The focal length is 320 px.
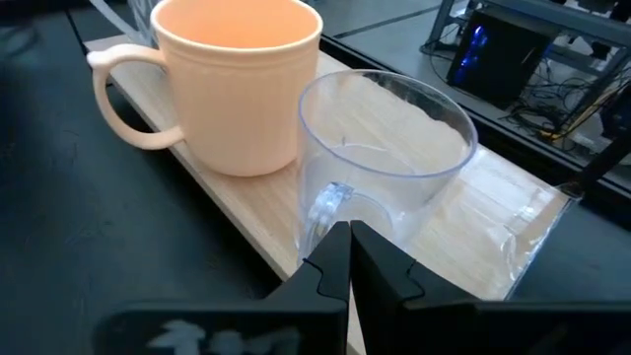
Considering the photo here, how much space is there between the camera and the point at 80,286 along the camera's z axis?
195mm

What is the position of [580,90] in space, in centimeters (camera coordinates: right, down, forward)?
(138.2, -47.0, 167.3)

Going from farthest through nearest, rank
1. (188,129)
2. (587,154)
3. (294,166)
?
(587,154) > (294,166) > (188,129)

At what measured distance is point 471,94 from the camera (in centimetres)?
190.4

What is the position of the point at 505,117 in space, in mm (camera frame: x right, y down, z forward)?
(1031, -338, 1749)

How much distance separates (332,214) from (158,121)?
6.82 inches

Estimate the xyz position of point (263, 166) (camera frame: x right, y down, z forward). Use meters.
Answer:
(-0.033, -0.008, 0.198)

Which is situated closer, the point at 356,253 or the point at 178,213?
the point at 356,253

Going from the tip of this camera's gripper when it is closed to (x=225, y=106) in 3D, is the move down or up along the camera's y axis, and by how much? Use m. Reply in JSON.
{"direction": "up", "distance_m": 0.055}

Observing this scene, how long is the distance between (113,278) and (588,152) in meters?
1.994

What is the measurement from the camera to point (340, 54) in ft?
1.341

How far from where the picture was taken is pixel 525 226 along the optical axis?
0.209 m

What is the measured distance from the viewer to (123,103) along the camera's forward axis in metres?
0.323

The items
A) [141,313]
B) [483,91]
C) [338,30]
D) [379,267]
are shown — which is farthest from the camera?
[338,30]

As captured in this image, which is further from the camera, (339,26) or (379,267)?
(339,26)

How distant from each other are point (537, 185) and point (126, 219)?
30.2 cm

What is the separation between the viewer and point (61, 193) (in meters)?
0.240

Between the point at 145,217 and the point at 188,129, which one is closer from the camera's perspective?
the point at 188,129

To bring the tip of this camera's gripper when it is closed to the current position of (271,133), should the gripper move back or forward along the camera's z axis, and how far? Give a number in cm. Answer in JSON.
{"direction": "forward", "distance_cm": 7.2}

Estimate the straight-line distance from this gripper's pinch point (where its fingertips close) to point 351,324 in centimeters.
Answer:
6.6

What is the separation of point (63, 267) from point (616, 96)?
6.764 feet

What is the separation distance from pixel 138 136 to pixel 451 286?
0.181m

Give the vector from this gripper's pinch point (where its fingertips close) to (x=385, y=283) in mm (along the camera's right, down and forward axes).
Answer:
(4, 3, -42)

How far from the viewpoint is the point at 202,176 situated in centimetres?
20.4

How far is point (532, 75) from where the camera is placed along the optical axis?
1.785 meters

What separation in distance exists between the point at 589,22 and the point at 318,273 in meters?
1.947

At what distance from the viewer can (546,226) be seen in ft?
0.686
